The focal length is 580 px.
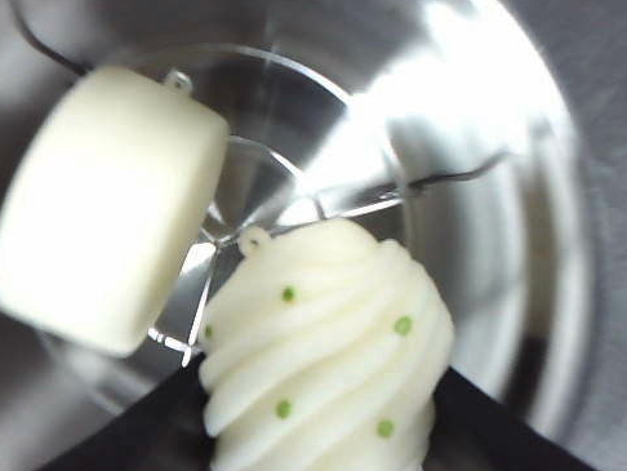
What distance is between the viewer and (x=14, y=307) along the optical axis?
12.0 cm

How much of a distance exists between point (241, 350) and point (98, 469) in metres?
0.030

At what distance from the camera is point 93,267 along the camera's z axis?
11.6 cm

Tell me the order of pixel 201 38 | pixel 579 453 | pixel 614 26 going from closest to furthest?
pixel 201 38 → pixel 614 26 → pixel 579 453

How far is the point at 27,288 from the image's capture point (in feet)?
0.383

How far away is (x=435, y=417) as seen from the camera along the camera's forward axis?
10.1 cm

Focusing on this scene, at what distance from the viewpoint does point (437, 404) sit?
3.88 inches

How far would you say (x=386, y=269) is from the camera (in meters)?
0.105

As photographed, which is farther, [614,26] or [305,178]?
[614,26]

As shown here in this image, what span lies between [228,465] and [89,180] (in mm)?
60

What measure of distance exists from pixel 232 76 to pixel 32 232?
114 millimetres

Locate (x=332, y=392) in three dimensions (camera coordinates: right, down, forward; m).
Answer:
(0.003, 0.025, 0.093)

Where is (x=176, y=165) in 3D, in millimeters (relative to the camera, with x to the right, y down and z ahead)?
(-28, -14, 118)

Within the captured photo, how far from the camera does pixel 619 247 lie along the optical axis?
25.1cm

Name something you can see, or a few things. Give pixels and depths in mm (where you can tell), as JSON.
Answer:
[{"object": "small steamer", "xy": [508, 138]}, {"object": "ridged white bun", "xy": [321, 370], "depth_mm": 95}]

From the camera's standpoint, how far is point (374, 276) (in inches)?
4.08

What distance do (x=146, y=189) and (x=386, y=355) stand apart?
0.057 m

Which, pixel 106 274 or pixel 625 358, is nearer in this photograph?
pixel 106 274
